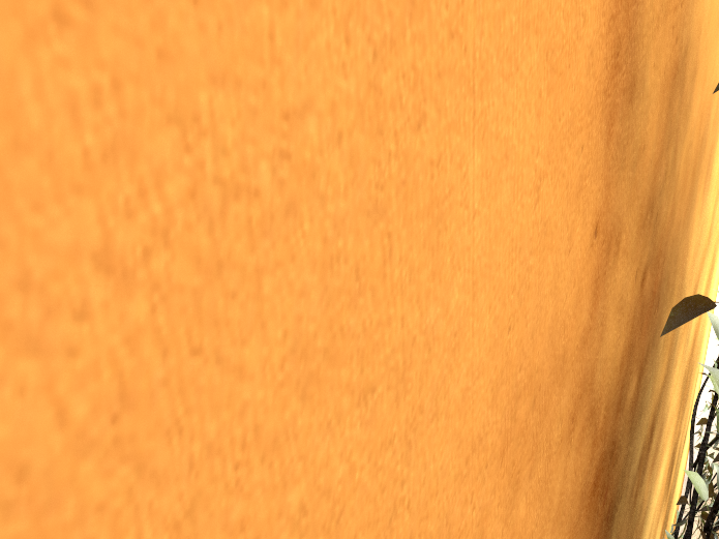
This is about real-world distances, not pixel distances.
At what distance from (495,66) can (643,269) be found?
28.8 inches

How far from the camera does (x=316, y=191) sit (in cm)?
29

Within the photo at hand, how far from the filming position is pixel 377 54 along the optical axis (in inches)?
12.3

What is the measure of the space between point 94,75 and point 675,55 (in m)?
0.97

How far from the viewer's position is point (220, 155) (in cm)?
24

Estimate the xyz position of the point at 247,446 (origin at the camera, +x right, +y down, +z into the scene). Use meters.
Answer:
(-0.03, 0.05, 0.27)

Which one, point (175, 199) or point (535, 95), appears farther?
point (535, 95)

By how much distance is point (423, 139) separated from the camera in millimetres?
363

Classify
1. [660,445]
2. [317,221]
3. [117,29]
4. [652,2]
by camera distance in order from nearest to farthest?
[117,29], [317,221], [652,2], [660,445]

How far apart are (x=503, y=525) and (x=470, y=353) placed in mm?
194

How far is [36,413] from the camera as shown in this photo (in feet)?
0.62

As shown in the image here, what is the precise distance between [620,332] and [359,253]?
735 millimetres

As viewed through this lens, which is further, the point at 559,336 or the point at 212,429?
the point at 559,336

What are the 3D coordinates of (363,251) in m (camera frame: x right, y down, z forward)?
(0.00, -0.01, 0.33)

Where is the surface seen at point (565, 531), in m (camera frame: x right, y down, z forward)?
(0.20, 0.25, 0.87)

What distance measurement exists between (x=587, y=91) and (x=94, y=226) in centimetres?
50

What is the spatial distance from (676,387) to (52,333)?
198 centimetres

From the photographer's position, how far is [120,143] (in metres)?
0.20

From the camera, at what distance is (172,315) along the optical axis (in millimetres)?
228

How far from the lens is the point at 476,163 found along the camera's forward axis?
432 millimetres

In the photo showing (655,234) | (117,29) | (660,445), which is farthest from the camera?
(660,445)

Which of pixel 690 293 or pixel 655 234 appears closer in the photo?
pixel 655 234

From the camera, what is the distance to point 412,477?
0.42m
